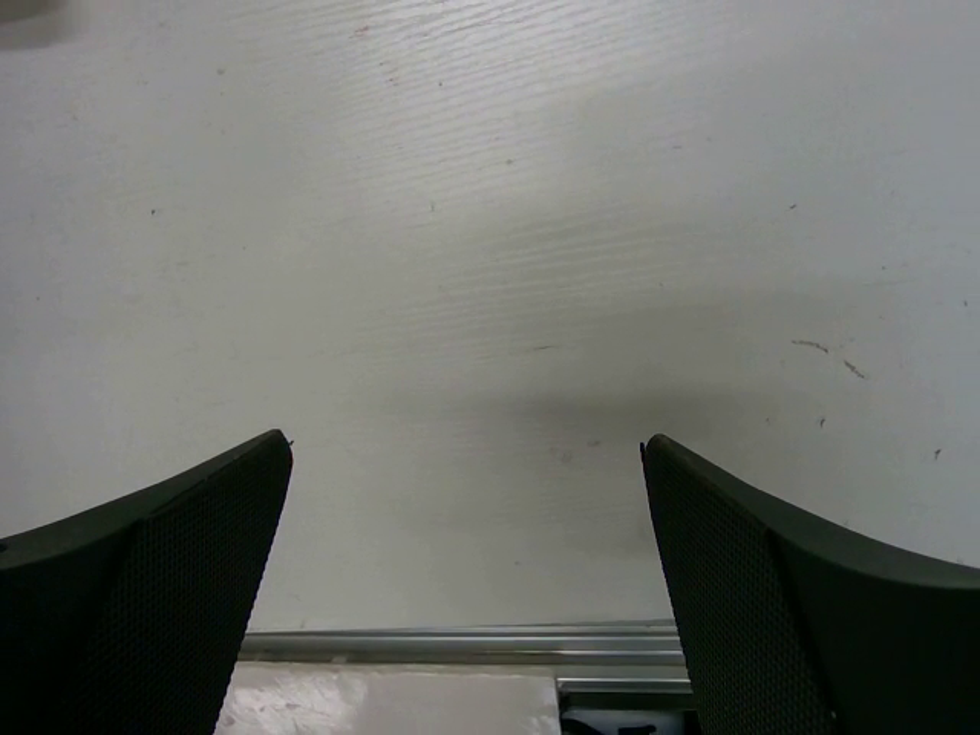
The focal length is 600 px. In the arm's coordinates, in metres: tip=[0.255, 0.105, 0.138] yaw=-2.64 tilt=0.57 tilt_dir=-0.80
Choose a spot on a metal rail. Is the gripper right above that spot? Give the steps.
Metal rail: at (460, 643)
Spot straight below the gripper: (525, 321)
Offset right in the image ≈ -0.031 m
Offset up in the image ≈ -0.193 m
Image right, in the arm's axes = (cos(yaw), sin(yaw)) = (cos(-2.64), sin(-2.64)) = (-0.877, -0.481)
Image up, in the arm's axes = (-sin(yaw), cos(yaw)) = (0.481, -0.877)
Move = offset right × image right + offset up × image up = -0.031 × (-0.877, -0.481) + (-0.193) × (0.481, -0.877) = (-0.066, 0.184) m
New position = tip + move = (0.255, 0.105) + (-0.066, 0.184) = (0.189, 0.289) m
Length of the move = √((-0.066)² + 0.184²) = 0.195 m
Lined up (within 0.02 m)? 0.195 ≥ 0.02, so no
